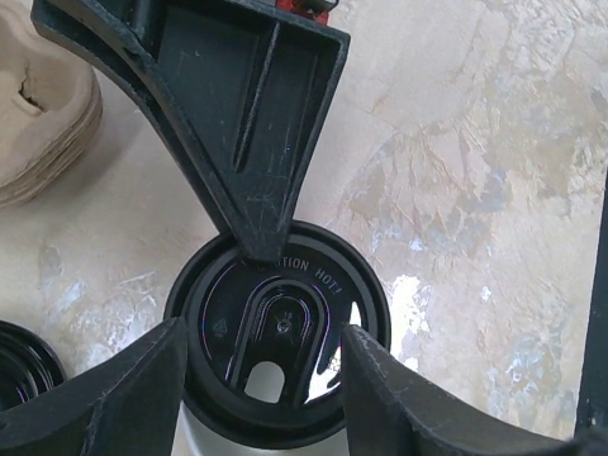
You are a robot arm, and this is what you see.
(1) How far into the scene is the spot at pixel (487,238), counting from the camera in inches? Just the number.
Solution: 13.1
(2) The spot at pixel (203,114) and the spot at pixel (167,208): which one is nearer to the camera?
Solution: spot at pixel (203,114)
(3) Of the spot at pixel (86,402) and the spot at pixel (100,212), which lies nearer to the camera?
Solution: spot at pixel (86,402)
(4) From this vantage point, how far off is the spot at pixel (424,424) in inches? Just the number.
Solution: 3.0
